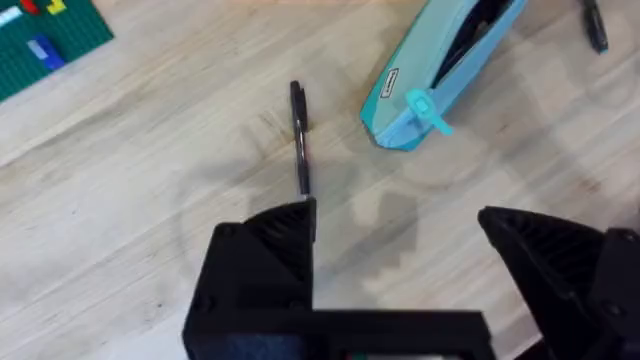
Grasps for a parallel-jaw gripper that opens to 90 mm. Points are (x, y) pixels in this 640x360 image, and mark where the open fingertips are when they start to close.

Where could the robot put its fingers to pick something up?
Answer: [[34, 65], [67, 46]]

